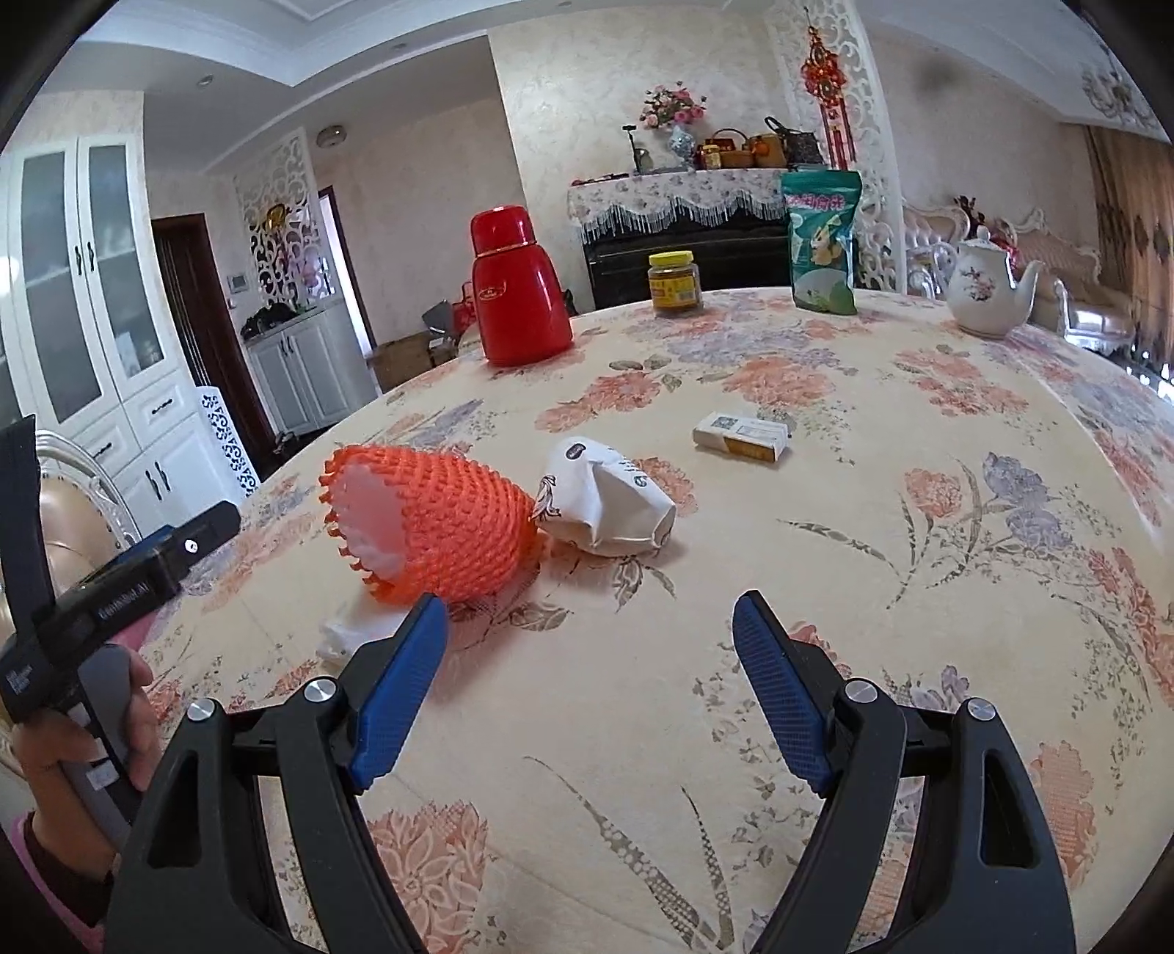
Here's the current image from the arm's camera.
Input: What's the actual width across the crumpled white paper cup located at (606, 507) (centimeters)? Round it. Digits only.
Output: 8
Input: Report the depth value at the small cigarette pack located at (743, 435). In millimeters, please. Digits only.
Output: 311
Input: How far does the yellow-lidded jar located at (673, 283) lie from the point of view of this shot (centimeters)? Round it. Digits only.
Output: 69
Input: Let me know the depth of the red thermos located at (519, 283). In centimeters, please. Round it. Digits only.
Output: 58
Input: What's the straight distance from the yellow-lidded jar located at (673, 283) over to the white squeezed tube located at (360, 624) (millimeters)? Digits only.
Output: 684
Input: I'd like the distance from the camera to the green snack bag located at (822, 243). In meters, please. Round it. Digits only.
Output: 0.57
